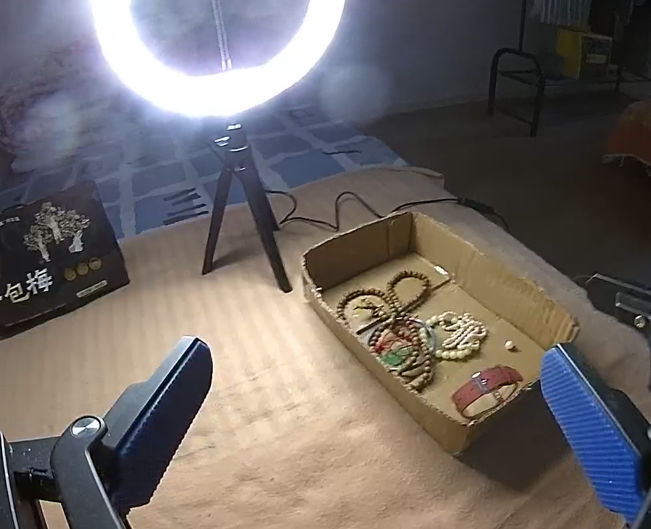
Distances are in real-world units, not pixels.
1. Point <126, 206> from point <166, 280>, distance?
Around 0.29 m, point to point.
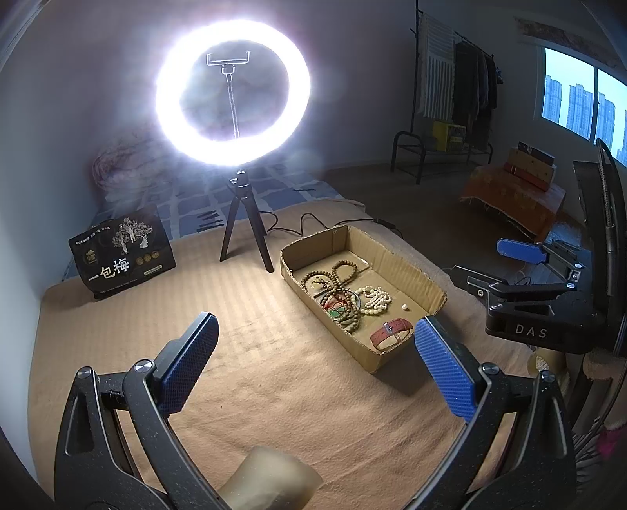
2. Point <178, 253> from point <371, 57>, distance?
Around 1.93 m, point to point.
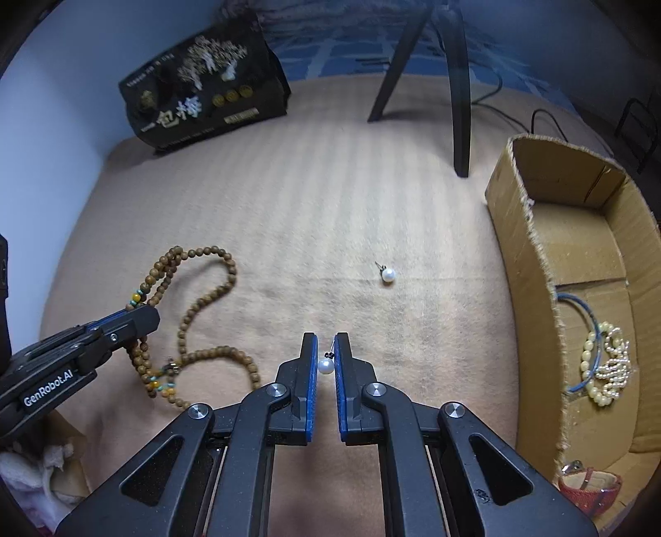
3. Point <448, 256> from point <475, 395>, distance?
Around 0.09 m, point to point.
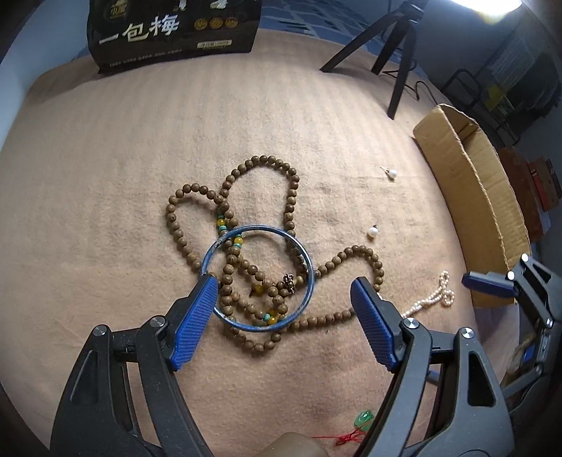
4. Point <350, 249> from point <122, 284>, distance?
Around 0.17 m, point to point.
